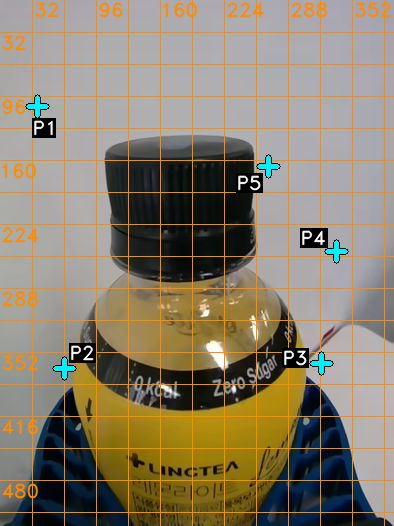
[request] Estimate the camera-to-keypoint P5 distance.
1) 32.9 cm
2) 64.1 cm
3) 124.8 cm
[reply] 1
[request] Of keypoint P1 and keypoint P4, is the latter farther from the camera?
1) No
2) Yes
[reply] 2
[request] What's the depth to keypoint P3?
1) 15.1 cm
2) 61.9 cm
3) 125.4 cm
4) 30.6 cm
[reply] 2
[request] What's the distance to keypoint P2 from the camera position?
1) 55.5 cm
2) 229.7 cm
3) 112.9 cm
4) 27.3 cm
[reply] 4
